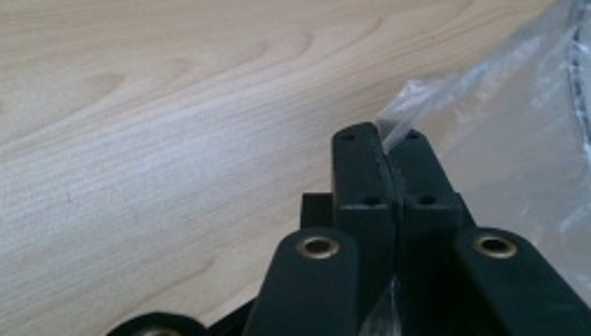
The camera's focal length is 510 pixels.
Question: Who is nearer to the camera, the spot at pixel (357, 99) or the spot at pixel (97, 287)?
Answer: The spot at pixel (97, 287)

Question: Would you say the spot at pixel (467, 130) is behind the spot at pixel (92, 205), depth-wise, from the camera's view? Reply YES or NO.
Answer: NO

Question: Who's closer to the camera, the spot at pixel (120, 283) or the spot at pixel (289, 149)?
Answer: The spot at pixel (120, 283)

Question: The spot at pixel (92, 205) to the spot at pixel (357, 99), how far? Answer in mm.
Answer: Approx. 156mm

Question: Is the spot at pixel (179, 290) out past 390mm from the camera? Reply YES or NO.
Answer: NO

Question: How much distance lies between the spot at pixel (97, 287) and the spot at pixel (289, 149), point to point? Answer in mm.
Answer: Approx. 109mm

